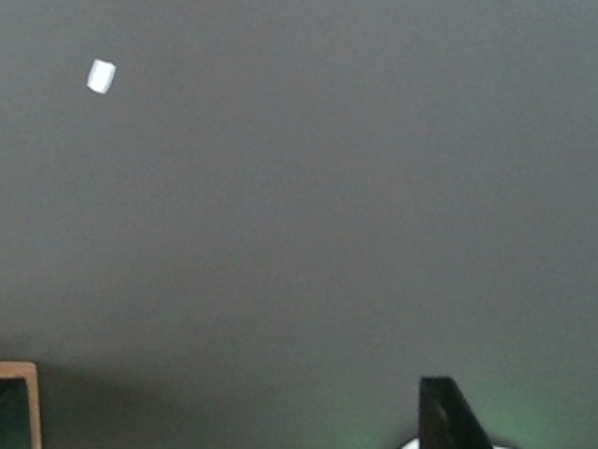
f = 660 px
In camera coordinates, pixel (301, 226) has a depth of 0.687 m.
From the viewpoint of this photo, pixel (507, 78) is 0.666 m away.
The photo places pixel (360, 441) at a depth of 0.762 m.
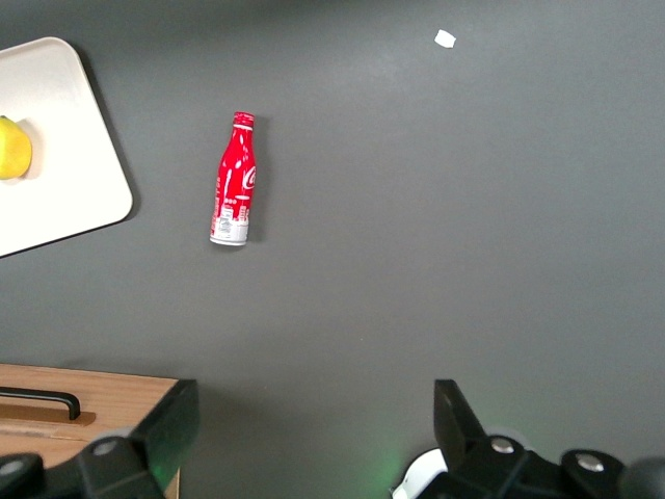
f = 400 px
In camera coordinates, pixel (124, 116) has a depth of 0.589 m.
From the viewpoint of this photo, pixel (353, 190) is 0.613 m away.
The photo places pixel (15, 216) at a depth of 0.600 m.
